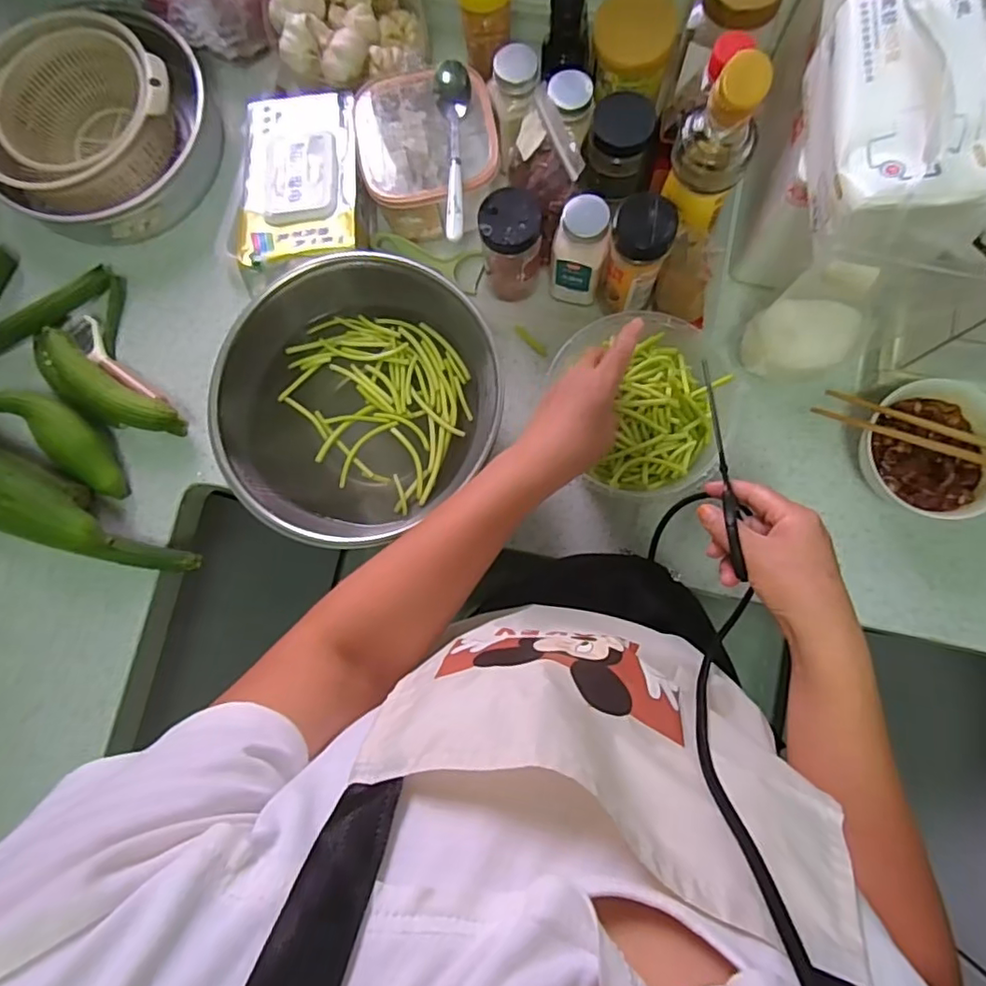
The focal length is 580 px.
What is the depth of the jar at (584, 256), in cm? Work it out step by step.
Opposite edges: (594, 194), (564, 302)
Actual size across the line of sight ≈ 11.0 cm
Size in the image = √((594 - 564)² + (302 - 194)²) = 112 px
Depth = focal length × actual size / size in the image = 580 × 11.0 / 112 = 57.0 cm
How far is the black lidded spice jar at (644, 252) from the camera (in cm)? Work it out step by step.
Opposite edges: (650, 192), (626, 311)
Actual size across the line of sight ≈ 11.5 cm
Size in the image = √((650 - 626)² + (311 - 192)²) = 121 px
Depth = focal length × actual size / size in the image = 580 × 11.5 / 121 = 55.1 cm
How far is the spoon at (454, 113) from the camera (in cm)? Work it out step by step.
Opposite edges: (452, 60), (452, 242)
Actual size across the line of sight ≈ 17.3 cm
Size in the image = 242 - 60 = 182 px
Depth = focal length × actual size / size in the image = 580 × 17.3 / 182 = 55.1 cm
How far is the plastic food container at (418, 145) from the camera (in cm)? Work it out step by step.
Opposite edges: (428, 69), (428, 241)
Actual size across the line of sight ≈ 17.9 cm
Size in the image = 241 - 69 = 172 px
Depth = focal length × actual size / size in the image = 580 × 17.9 / 172 = 60.4 cm
